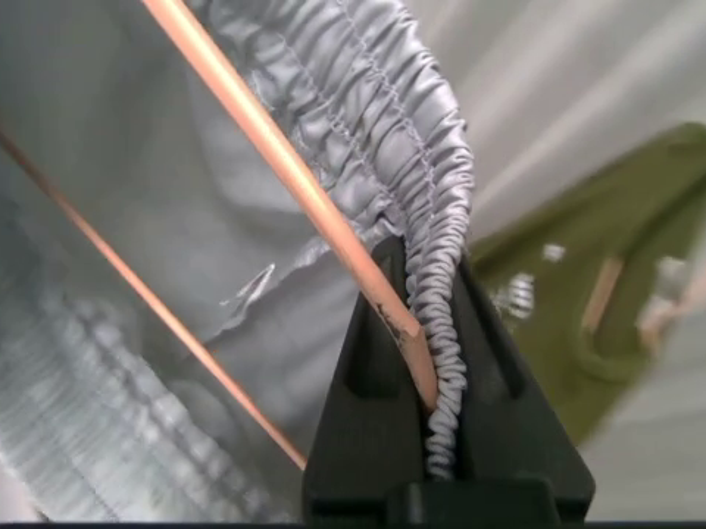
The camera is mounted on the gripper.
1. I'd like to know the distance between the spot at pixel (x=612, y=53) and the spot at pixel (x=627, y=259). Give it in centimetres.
73.6 cm
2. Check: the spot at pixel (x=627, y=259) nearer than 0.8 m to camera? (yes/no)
Yes
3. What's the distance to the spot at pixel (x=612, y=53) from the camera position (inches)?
36.0 in
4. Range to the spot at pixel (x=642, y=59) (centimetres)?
87.6 cm
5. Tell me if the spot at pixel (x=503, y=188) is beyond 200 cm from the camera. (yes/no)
No
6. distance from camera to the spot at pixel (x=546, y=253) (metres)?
0.481 m
